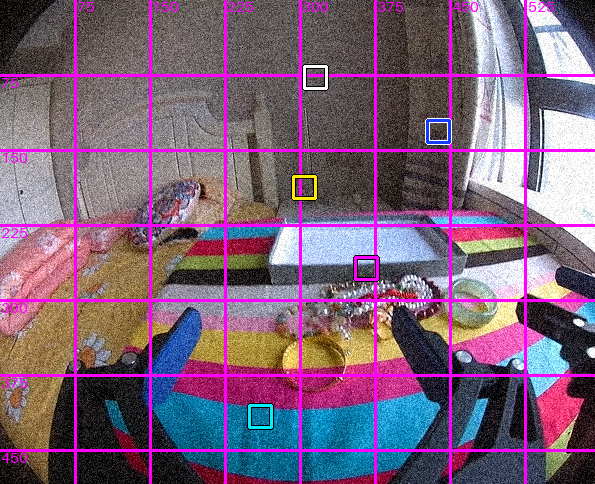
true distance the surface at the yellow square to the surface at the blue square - 66.8 centimetres.
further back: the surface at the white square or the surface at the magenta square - The surface at the white square.
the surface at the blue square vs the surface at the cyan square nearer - The surface at the cyan square.
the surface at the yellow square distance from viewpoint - 107.5 centimetres.
